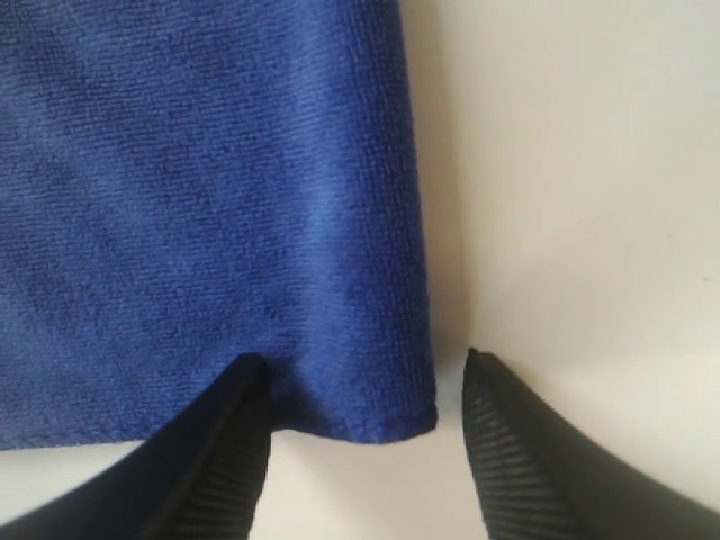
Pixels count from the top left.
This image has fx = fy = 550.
Laterally, the deep blue terry cloth towel located at 210,205 lies away from the gripper tips by 1.3 inches to the left.
In image space, the end effector points at the deep blue terry cloth towel located at 210,205 after moving up.
